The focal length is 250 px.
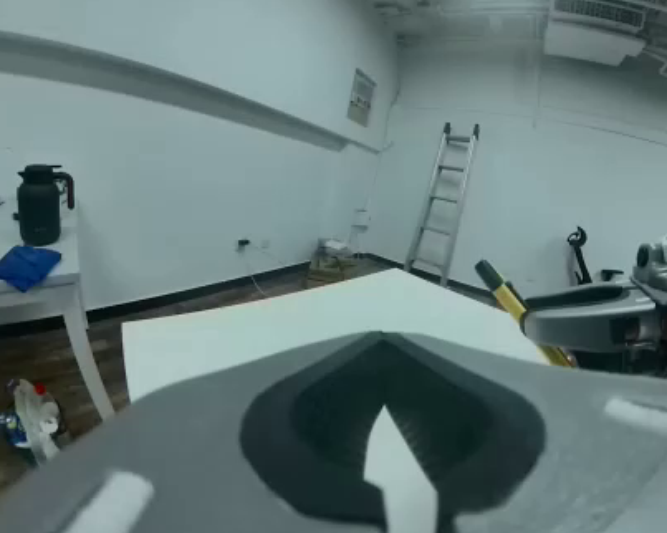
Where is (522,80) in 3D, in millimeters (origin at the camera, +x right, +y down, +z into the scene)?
(1908, -1849, 1623)

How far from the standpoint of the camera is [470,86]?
1967 mm

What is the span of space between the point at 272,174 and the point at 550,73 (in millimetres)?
2957

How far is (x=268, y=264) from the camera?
231.2cm

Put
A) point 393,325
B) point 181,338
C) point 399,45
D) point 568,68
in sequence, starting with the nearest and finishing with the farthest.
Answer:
1. point 181,338
2. point 393,325
3. point 568,68
4. point 399,45

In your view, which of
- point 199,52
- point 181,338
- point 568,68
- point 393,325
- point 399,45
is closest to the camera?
point 181,338

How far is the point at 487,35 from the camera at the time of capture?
160.4 centimetres

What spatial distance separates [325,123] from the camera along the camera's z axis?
2010mm

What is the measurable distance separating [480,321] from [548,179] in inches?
88.85

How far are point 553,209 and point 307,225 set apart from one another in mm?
2493

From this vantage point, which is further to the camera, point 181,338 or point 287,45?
point 287,45

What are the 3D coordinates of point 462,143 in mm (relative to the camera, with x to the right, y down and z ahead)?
(1351, -1274, 2175)

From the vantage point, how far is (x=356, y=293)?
0.726m

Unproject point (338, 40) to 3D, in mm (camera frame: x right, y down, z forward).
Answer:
(-39, -1978, 1658)

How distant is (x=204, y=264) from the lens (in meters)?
1.844

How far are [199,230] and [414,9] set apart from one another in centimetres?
285.2

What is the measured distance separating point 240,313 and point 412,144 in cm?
272.1

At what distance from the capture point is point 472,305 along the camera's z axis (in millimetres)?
705

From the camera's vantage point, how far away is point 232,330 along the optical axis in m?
0.499

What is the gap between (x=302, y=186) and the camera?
224.0 centimetres

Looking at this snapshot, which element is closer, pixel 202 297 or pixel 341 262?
pixel 202 297

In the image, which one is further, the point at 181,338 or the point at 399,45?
the point at 399,45

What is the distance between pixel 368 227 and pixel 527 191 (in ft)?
6.258
